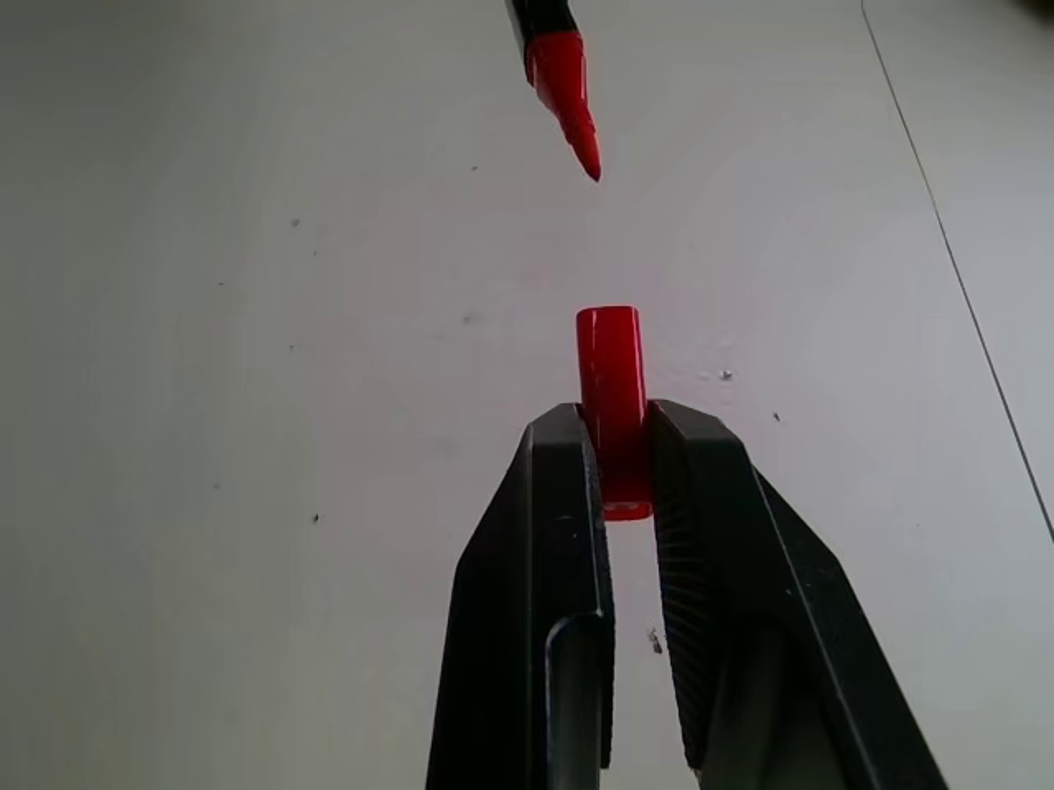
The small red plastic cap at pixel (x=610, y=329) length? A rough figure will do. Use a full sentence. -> Tip to tip, the small red plastic cap at pixel (x=610, y=329) measures about 3 cm.
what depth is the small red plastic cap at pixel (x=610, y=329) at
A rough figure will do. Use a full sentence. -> The range from the camera to the small red plastic cap at pixel (x=610, y=329) is 10 cm.
